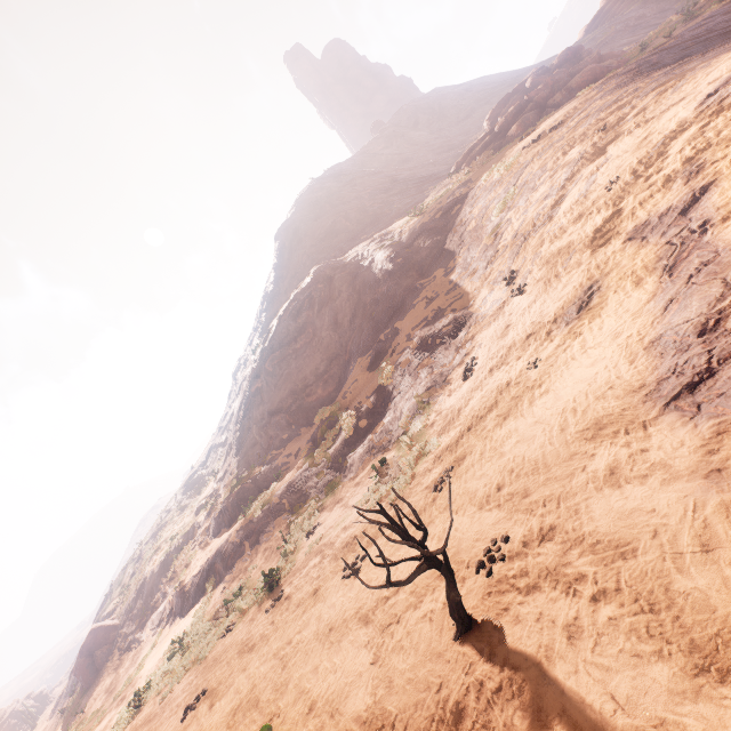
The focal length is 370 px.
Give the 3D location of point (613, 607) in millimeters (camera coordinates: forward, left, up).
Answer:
(3242, -2204, -2143)

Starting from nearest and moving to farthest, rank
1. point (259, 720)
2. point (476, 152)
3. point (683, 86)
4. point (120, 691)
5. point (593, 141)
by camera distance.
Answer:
point (259, 720) < point (683, 86) < point (593, 141) < point (120, 691) < point (476, 152)

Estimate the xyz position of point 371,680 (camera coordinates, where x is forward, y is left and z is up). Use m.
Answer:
(4.99, -0.09, -4.29)

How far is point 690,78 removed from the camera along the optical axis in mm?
9531

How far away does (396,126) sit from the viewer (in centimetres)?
5938

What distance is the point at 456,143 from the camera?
47188mm

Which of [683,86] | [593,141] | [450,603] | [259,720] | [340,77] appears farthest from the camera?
[340,77]

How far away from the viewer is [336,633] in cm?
666

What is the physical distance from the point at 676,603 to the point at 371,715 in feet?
12.2

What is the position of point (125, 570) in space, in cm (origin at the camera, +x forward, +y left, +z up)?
(3962, 2607, -2223)

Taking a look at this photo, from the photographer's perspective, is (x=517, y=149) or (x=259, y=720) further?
(x=517, y=149)

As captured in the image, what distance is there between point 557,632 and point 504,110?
36645mm

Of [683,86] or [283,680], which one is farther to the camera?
[683,86]

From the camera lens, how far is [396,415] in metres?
13.4

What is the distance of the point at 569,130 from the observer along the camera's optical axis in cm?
1336

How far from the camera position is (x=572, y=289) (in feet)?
27.5

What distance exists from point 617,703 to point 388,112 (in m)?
92.7

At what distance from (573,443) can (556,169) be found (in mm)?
10940

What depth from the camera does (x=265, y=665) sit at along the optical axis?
7.96 meters

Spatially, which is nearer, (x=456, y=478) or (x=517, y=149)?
(x=456, y=478)

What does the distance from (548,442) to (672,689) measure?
11.7 ft

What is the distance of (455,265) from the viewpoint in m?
15.9

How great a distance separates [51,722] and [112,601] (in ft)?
29.2
